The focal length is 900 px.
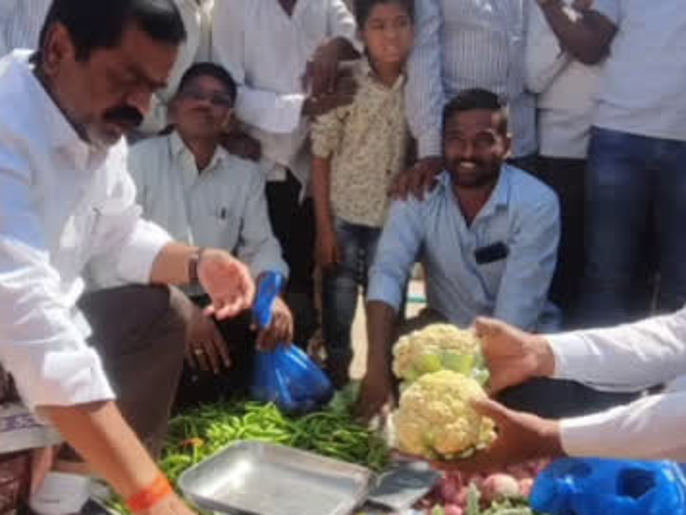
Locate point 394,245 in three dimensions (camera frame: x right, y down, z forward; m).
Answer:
(0.24, -0.06, 4.29)

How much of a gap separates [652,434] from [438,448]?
60 centimetres

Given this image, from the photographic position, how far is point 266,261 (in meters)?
4.41

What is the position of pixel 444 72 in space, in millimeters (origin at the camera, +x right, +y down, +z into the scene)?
(500, -916, 4431)

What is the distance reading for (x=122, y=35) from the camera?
2.45m

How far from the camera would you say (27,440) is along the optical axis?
2926mm

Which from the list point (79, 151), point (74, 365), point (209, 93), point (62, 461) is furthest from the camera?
point (209, 93)

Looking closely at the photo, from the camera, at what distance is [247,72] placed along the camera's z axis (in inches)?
178

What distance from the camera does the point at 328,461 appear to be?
256cm

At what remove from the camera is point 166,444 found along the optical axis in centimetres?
377

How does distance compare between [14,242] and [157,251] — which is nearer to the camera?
[14,242]

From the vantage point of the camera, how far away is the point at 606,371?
300cm

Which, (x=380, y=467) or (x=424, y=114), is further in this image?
(x=424, y=114)

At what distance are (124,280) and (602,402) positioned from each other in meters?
2.14

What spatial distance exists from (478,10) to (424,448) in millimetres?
2474

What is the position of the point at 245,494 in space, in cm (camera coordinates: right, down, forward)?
(-26, 62, 241)

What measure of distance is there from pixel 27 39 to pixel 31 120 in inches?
48.3

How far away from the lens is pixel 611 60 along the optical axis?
420 centimetres

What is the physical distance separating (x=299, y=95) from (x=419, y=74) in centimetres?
62

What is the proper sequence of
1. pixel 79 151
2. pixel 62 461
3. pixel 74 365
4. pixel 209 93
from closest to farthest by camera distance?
pixel 74 365
pixel 79 151
pixel 62 461
pixel 209 93

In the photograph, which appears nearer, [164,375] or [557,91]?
[164,375]

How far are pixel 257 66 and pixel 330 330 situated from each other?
4.65 ft

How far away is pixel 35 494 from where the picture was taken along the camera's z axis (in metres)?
3.07
